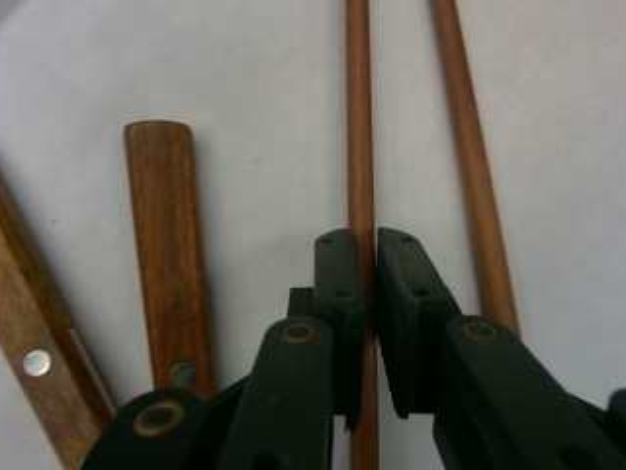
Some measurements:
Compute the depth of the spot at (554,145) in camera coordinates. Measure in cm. About 11.6 cm.
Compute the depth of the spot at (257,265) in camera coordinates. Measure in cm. About 11.2 cm.
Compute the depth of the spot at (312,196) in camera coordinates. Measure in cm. About 11.4 cm.
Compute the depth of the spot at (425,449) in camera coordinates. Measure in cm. About 10.5 cm.
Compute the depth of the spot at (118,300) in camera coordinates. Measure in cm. About 11.1 cm.
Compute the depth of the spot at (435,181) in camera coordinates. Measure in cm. About 11.5 cm.
